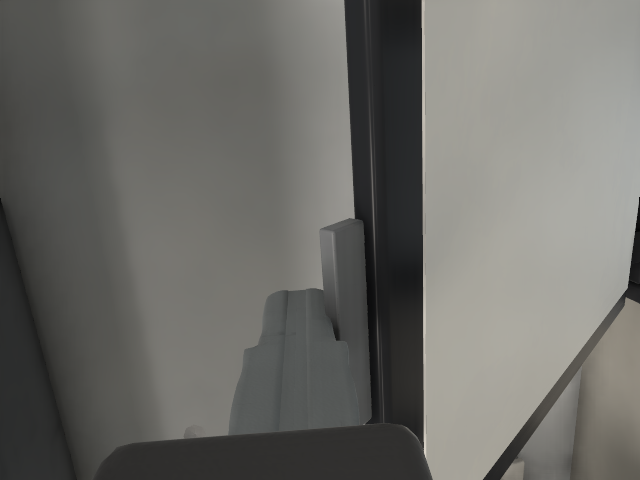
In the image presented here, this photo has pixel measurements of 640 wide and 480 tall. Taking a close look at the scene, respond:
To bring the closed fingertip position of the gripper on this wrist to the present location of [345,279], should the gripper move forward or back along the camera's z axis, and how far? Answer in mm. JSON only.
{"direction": "back", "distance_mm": 26}

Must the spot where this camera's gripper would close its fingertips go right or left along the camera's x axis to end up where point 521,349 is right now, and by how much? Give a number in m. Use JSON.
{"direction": "right", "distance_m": 0.109}

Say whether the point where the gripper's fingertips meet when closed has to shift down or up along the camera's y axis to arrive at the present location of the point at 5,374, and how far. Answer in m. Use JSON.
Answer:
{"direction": "down", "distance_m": 0.075}

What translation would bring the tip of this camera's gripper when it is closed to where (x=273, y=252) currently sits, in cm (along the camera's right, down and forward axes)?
(-3.7, -1.3, 29.1)

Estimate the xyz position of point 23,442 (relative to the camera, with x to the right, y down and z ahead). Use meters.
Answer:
(-0.228, 0.156, 0.372)

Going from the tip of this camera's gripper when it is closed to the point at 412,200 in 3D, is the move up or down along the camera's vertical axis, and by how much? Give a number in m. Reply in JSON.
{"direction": "up", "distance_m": 0.037}

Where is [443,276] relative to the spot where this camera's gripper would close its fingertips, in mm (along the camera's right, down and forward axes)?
(51, -12, 4)

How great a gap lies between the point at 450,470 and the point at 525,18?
0.18m

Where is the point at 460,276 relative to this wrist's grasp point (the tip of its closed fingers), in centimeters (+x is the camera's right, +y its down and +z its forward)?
(6.0, -1.1, 1.4)

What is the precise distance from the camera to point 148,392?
467 mm

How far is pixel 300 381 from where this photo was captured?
0.368ft

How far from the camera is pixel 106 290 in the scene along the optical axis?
43.0 centimetres

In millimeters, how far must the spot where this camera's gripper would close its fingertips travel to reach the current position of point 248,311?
311

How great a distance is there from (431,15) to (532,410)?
0.23 m

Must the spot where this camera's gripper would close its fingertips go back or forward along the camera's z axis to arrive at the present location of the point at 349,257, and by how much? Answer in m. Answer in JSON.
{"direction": "back", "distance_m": 0.026}

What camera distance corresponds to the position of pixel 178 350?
0.46 metres

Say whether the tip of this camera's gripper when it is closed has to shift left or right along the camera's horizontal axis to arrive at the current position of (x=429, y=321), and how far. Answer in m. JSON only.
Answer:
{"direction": "right", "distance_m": 0.045}

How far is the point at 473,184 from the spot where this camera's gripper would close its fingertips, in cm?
7.8

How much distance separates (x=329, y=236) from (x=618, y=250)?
1.079 feet

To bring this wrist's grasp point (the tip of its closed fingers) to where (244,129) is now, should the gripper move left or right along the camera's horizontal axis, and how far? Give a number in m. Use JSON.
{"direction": "left", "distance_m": 0.059}
